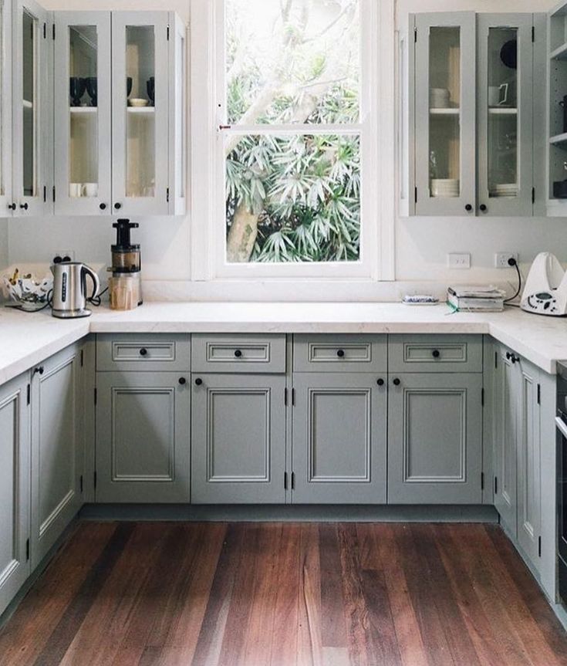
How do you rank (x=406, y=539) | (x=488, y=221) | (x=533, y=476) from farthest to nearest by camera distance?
(x=488, y=221), (x=406, y=539), (x=533, y=476)

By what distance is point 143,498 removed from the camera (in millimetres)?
3162

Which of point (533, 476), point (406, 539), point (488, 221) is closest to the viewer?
point (533, 476)

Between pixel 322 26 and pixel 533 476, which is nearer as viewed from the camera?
pixel 533 476

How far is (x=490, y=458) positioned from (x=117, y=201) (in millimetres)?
2004

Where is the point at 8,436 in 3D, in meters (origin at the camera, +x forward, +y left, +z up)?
(2.30, 0.85, -0.32)

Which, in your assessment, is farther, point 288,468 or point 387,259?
point 387,259

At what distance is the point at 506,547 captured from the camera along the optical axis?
296 cm

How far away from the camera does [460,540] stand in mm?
3029

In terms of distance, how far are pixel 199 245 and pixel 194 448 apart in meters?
1.11

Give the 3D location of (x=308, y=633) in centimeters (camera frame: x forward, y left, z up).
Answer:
(233, -8, -94)

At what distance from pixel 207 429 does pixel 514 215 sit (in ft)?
5.62

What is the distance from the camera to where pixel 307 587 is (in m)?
2.62

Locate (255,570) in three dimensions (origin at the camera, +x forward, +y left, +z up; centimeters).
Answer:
(275, 10, -88)

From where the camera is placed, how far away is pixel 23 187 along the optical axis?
10.4 feet

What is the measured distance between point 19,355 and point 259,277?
5.58 ft

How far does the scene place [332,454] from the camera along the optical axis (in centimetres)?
316

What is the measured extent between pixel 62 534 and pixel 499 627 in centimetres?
170

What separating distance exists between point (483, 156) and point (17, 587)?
2610 mm

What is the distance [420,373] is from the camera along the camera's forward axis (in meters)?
3.12

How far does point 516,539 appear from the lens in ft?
9.33

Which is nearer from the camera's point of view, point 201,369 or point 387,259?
point 201,369

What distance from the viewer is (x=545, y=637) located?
7.53 ft
